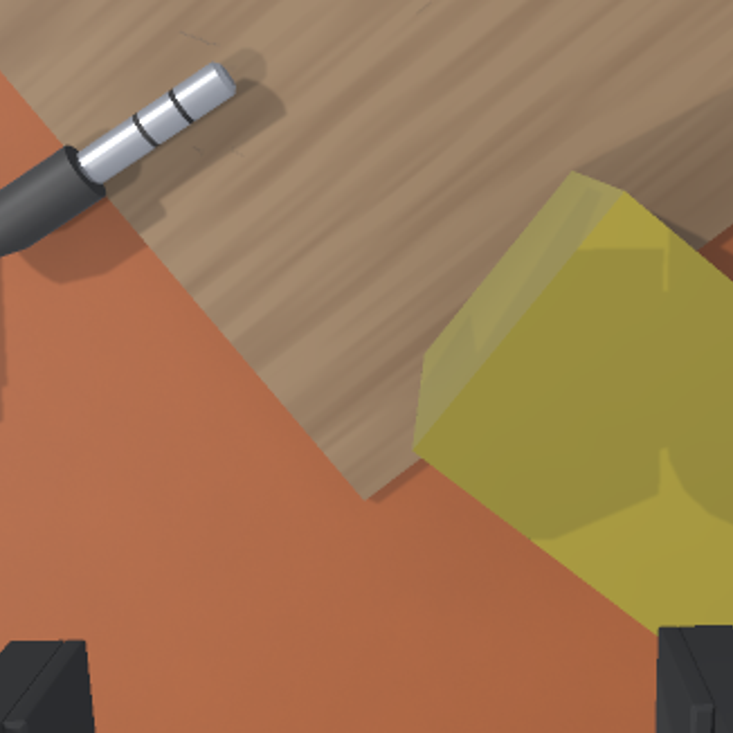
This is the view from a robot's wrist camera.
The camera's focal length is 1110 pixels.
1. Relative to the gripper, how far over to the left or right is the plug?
5.3 centimetres left
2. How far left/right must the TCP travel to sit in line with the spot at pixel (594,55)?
3.4 centimetres right
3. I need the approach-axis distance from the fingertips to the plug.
7.6 centimetres
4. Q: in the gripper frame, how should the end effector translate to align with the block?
4.1 centimetres right and 2.3 centimetres up
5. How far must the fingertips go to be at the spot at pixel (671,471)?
4.8 centimetres
